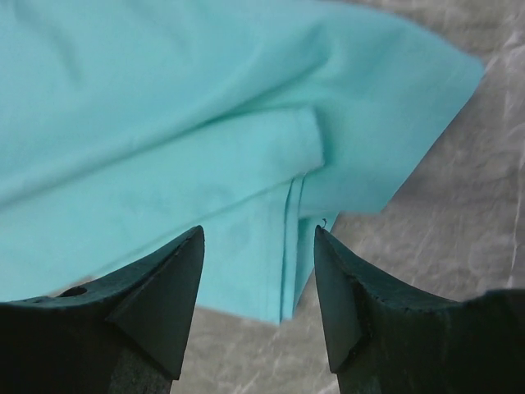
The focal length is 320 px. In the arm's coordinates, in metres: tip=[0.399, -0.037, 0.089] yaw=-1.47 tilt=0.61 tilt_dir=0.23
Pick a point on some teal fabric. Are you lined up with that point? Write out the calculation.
Teal fabric: at (248, 119)
Where the gripper would land, going straight down: (271, 196)
Gap right in the image ~ -0.014 m
Gap up in the image ~ 0.050 m
Image right, in the arm's axes = (cos(yaw), sin(yaw)) = (cos(-1.47), sin(-1.47)) = (0.101, -0.995)
Image up, in the arm's axes = (-sin(yaw), cos(yaw)) = (0.995, 0.101)
Move = gap right * image right + gap up * image up = -0.014 * (0.101, -0.995) + 0.050 * (0.995, 0.101) = (0.048, 0.019) m
New position = tip + move = (0.399, -0.037) + (0.048, 0.019) = (0.447, -0.018) m
Distance to move = sqrt(0.048**2 + 0.019**2) = 0.052 m
Lined up (within 0.02 m)? 0.052 >= 0.02, so no
